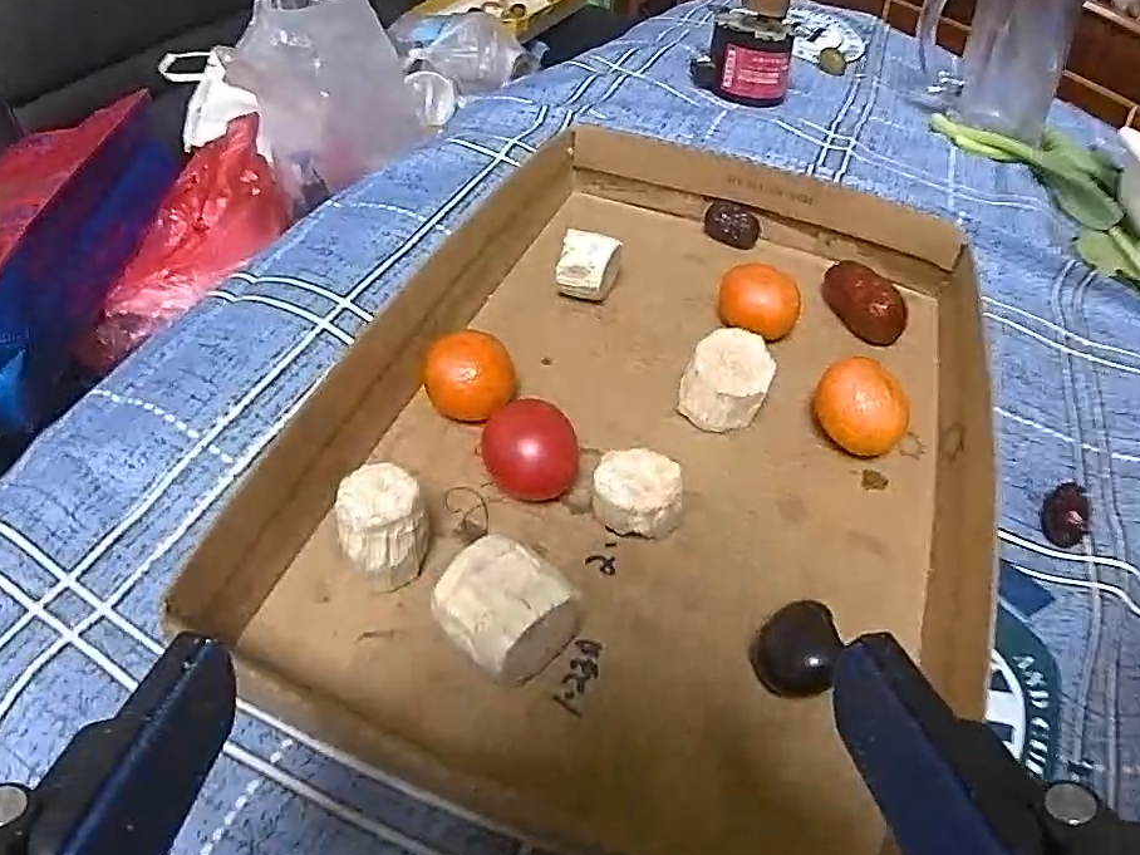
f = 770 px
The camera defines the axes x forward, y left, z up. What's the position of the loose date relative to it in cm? 23.7, -19.8, -3.5
